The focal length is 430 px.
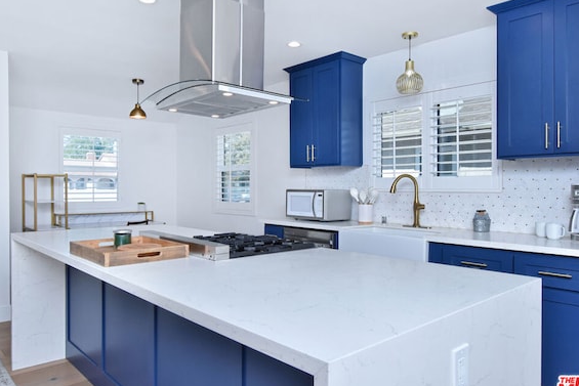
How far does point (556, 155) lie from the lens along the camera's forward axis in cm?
270

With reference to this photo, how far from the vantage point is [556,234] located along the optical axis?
270 centimetres

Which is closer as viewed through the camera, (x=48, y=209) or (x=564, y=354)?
(x=564, y=354)

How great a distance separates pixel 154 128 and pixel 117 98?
0.95 m

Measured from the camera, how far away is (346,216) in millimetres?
4027

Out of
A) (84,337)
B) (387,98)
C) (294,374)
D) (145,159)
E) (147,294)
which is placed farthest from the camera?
(145,159)

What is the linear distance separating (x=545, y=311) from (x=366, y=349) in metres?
2.12

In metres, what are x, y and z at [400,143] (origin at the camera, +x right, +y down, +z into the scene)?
(0.99, -0.44, 3.84)

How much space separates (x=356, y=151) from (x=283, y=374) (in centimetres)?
311

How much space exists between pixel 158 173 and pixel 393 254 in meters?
4.47

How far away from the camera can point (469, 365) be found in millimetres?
1144

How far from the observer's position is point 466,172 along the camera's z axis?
338 centimetres

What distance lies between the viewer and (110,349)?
2278mm

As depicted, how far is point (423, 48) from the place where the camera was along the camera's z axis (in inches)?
144

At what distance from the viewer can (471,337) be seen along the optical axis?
1.15 metres

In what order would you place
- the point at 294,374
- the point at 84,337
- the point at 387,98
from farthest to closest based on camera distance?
the point at 387,98 > the point at 84,337 > the point at 294,374

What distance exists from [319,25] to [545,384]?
2792mm

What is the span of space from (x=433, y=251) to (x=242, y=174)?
10.2ft

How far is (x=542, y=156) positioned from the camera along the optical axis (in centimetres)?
276

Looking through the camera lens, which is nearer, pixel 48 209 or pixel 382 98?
pixel 382 98

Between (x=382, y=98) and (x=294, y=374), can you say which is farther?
(x=382, y=98)

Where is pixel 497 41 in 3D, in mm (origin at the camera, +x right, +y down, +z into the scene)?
(1424, -1040, 2957)

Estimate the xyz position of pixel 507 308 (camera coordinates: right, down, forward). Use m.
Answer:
(0.67, 0.35, 1.32)
